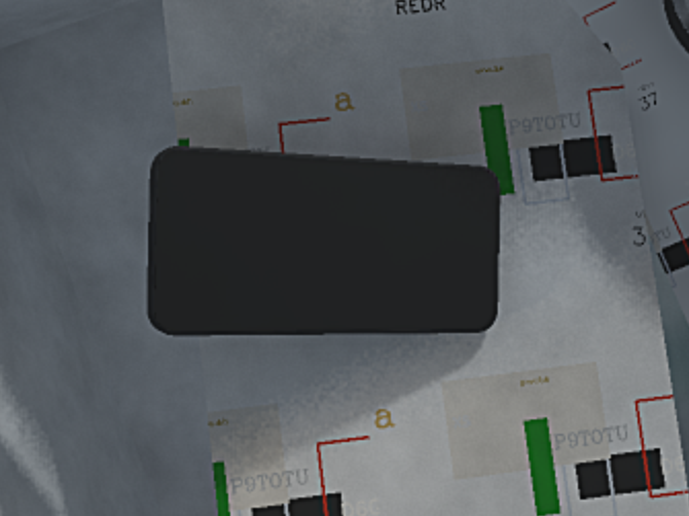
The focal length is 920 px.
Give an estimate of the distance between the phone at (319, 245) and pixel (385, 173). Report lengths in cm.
4.3 centimetres
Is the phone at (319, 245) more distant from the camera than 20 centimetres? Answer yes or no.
Yes
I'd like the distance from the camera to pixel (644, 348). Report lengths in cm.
41.8 centimetres
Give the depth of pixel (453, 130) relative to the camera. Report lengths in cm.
42.5 centimetres
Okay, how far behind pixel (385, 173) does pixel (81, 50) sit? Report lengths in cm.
16.9 centimetres
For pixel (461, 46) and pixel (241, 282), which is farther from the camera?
Pixel (461, 46)
